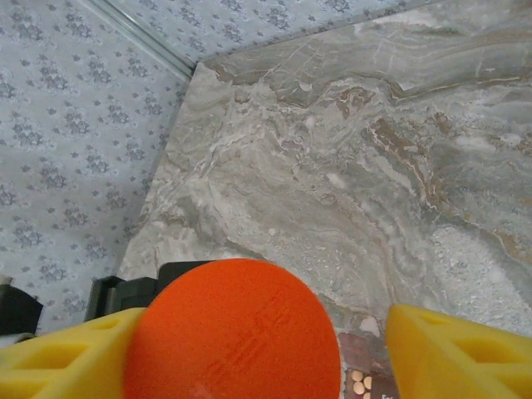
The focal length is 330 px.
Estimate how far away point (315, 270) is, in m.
0.400
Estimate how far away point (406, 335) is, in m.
0.082
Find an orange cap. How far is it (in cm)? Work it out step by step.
Location: (237, 330)
Opposite edges: (136, 329), (332, 329)
Apparent span = 332 - 136 = 196 px
Actual span ~ 4.5 cm
Depth = focal length * actual span / apparent span = 330 * 4.5 / 196 = 7.6 cm
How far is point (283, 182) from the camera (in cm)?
47.7
